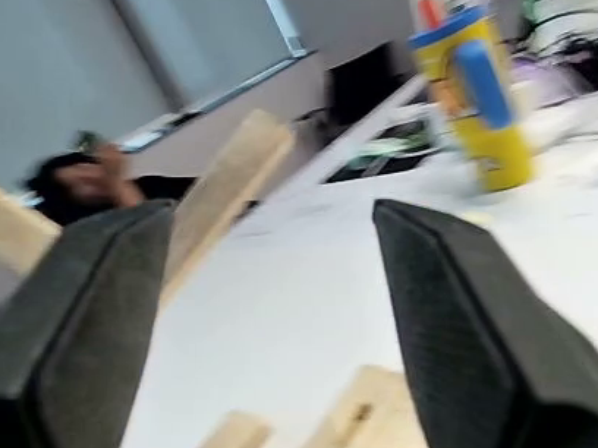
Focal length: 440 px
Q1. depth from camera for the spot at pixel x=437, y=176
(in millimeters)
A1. 677 millimeters from the camera.

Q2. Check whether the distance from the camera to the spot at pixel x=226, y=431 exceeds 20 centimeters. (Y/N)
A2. Y

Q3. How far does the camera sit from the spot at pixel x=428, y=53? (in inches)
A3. 19.9 inches from the camera.

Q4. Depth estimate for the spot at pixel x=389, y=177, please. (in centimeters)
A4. About 77.7 centimeters.

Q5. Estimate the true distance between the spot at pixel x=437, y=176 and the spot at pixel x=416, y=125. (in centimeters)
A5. Straight line: 29.4 centimeters.

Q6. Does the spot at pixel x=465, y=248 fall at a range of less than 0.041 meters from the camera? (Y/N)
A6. N

